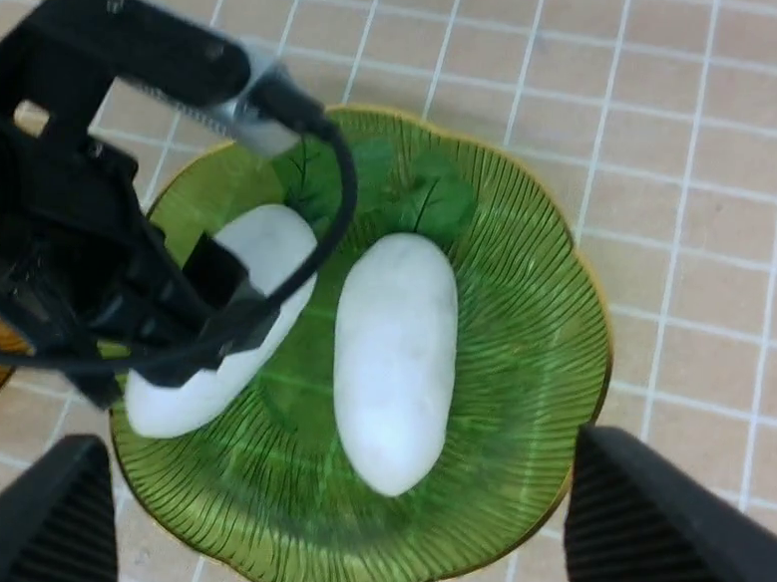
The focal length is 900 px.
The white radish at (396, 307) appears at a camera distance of 43 centimetres.
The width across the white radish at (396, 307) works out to 6 centimetres.
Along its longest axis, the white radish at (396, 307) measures 13 centimetres.
